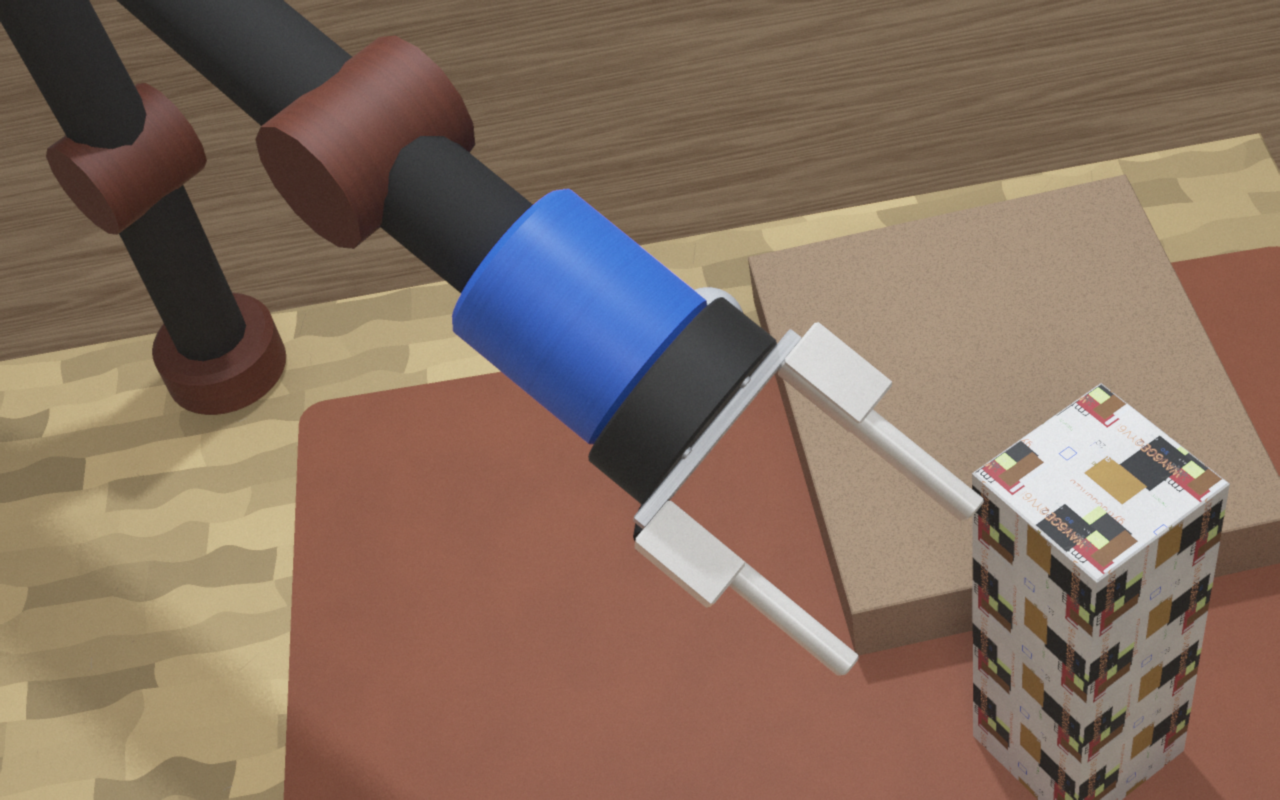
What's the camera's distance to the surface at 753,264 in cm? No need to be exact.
105cm.
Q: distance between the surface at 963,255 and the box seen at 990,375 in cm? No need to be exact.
9cm.
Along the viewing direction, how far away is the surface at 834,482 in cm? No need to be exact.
95cm.
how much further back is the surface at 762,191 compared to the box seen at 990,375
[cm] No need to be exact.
106cm.
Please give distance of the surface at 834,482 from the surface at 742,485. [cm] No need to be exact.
7cm.
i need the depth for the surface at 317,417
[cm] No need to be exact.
108cm.
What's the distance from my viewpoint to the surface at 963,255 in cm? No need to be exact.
104cm.
